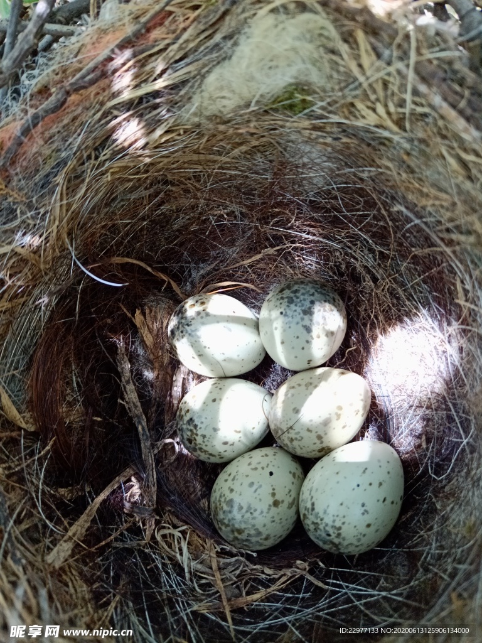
[INFO] gripper opening for the speckled egg at 352,497: 0.7 inches
[INFO] the thin branch at 139,424 max extent: 1.4 inches
[INFO] length (the cluster of eggs): 2.2 inches
[INFO] sensor-to-speckled egg at 352,497 distance: 4.7 inches
